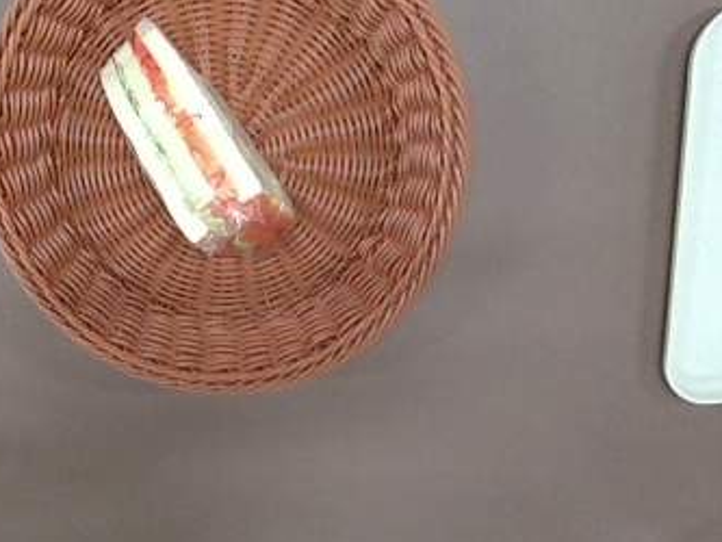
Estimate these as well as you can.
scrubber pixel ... not visible
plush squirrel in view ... N
basket (x, y) ... column 72, row 274
